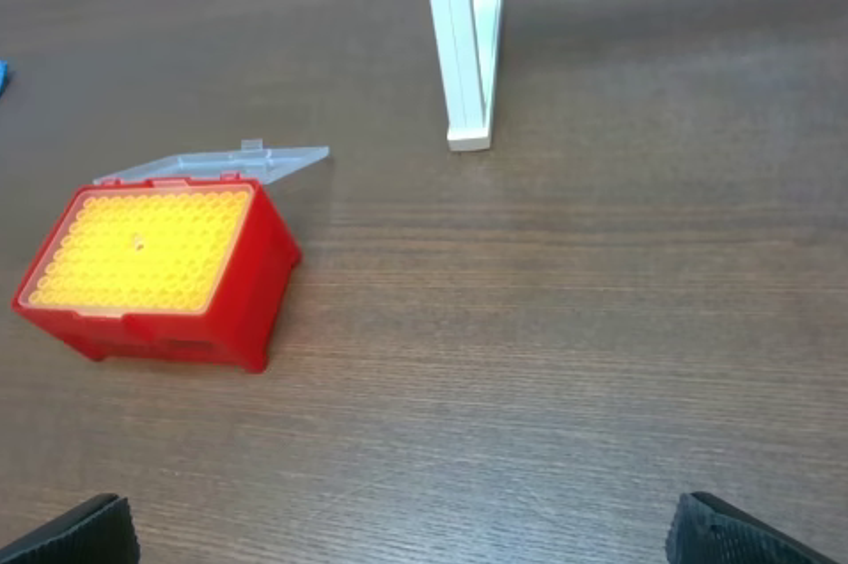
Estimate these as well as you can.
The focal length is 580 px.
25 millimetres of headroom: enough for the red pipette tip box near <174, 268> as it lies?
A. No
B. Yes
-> A
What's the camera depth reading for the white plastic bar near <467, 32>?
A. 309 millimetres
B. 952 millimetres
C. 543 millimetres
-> A
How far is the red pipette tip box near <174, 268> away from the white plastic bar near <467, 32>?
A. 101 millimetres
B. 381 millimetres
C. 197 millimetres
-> C
